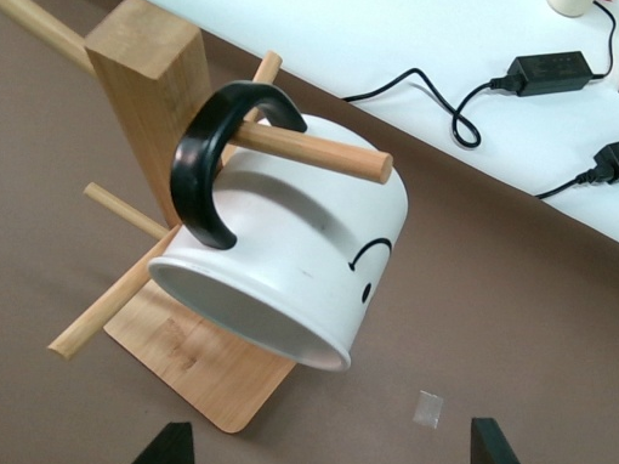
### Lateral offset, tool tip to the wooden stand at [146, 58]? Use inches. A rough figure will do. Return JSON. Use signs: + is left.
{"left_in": 2}

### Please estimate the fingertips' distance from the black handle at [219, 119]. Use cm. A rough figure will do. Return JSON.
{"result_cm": 11}

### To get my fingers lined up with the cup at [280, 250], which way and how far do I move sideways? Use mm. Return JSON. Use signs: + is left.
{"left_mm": 20}

